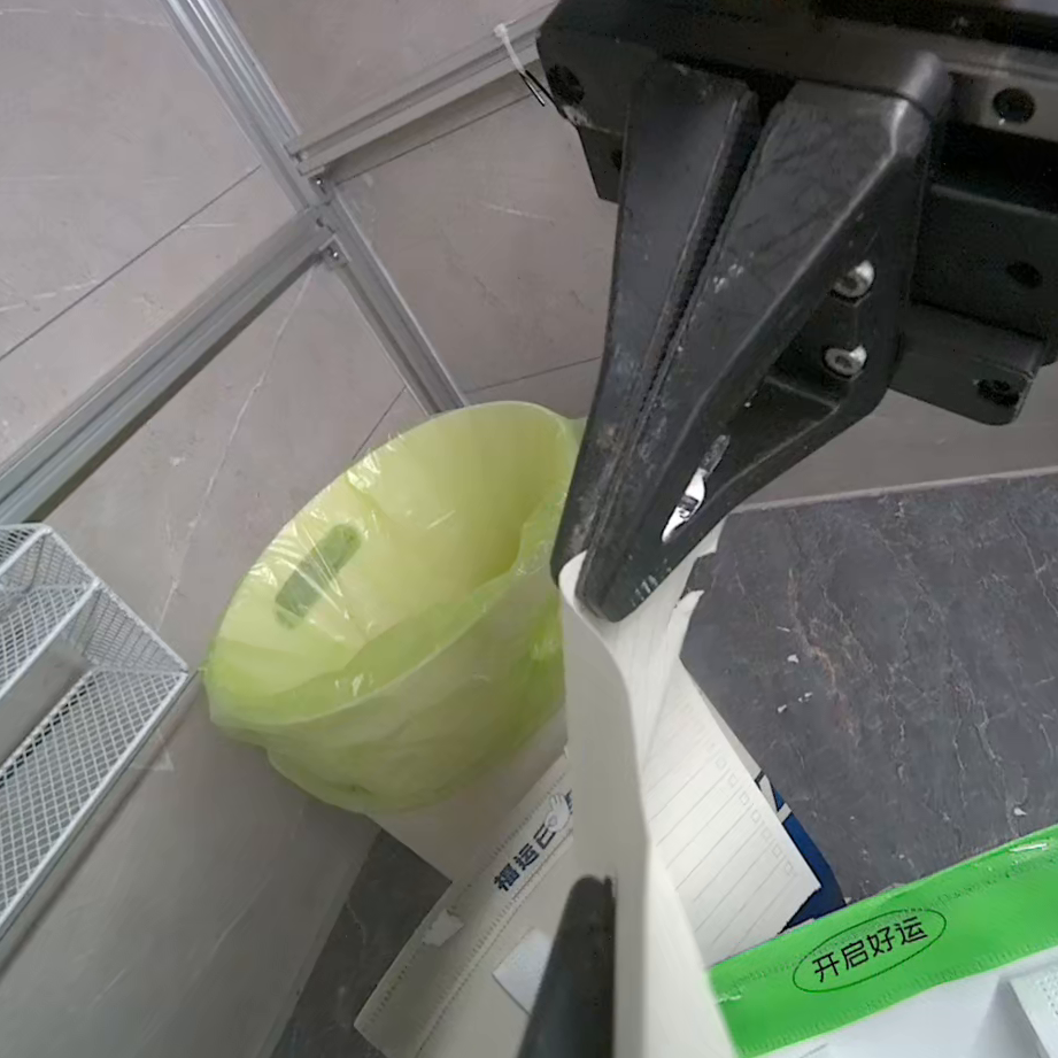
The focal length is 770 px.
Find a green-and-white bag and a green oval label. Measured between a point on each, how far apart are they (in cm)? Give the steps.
Green-and-white bag: pixel (990, 1040), depth: about 24.8 cm
Green oval label: pixel (860, 954), depth: about 24.6 cm
Offset across the image: about 5.0 cm
Depth offset = 24.8 - 24.6 = 0.2 cm
Total distance = sqrt(offset across the image^2 + depth offset^2) = sqrt(5.0^2 + 0.2^2) = 5.0 cm
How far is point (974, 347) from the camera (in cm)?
14.0
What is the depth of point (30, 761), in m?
0.502
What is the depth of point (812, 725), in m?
0.615
